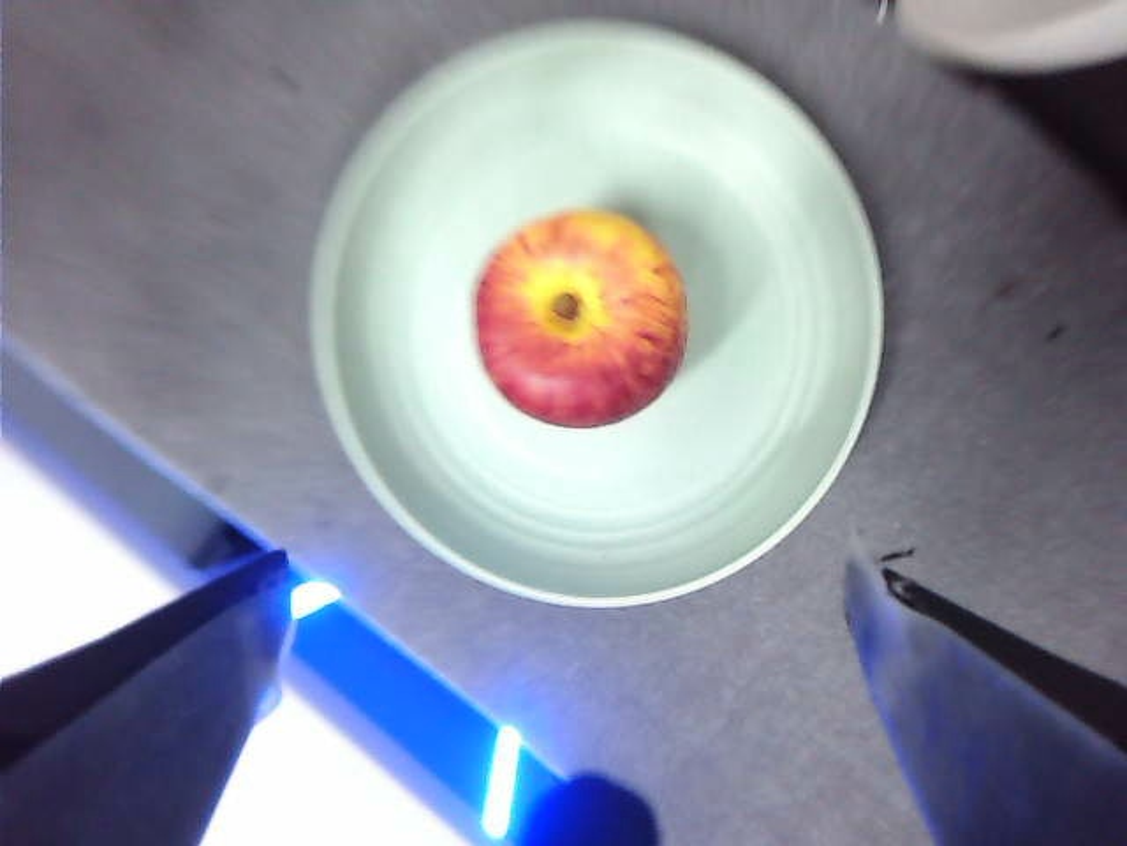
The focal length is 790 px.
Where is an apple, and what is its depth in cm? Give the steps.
Position in the image: (581, 291)
Opposite edges: (581, 210), (581, 425)
Size in the image = 425 − 210 = 215 px
Real size ≈ 6.5 cm
Depth = focal length × real size ÷ size in the image = 790 × 6.5 ÷ 215 = 23.9 cm
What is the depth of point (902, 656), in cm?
10.8
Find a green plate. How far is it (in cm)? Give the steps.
Position in the image: (640, 122)
Opposite edges: (312, 313), (881, 313)
Size in the image = 881 − 312 = 569 px
Real size ≈ 20.1 cm
Depth = focal length × real size ÷ size in the image = 790 × 20.1 ÷ 569 = 27.9 cm
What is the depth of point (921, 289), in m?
0.296
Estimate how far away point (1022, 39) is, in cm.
18.2
